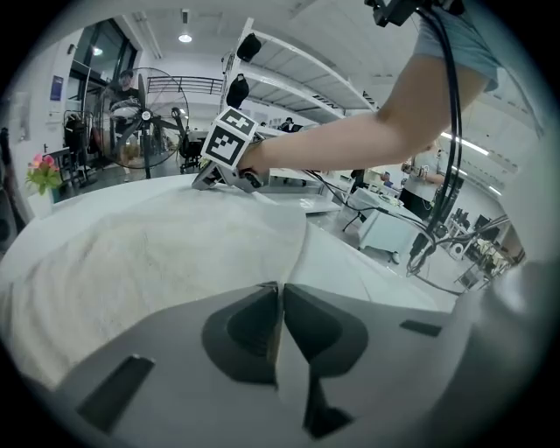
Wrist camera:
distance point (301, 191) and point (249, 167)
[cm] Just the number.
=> 226.2
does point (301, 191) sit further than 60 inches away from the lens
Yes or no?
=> yes
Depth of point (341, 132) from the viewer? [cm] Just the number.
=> 17.3
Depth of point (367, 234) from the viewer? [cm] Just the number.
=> 116.6
